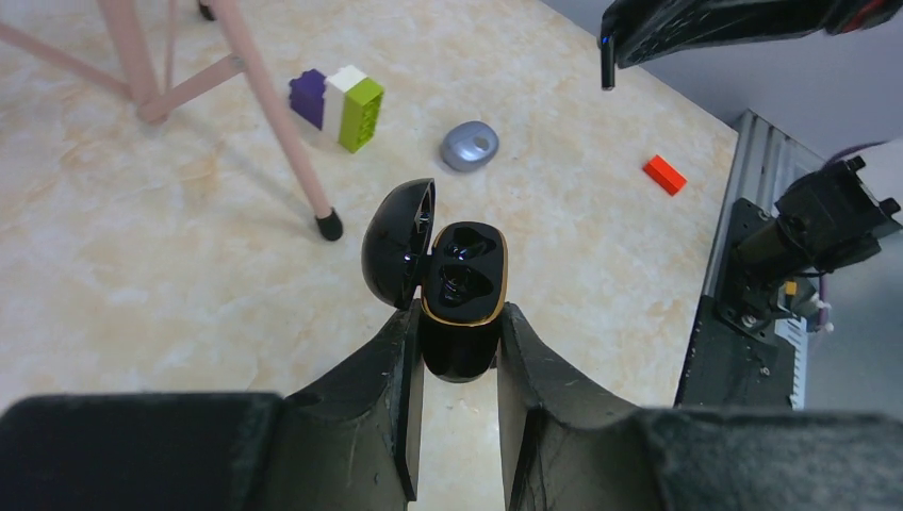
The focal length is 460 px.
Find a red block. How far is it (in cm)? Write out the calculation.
Location: (659, 170)
Endpoints: (650, 162), (681, 189)
Span in pixels = sqrt((681 - 650)^2 + (189 - 162)^2) = 41 px
Real span: about 5.0 cm
Depth = focal length * real span / span in pixels = 460 * 5.0 / 41 = 56.1 cm
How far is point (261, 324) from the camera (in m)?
0.34
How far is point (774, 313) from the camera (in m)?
0.49
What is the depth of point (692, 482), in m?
0.03
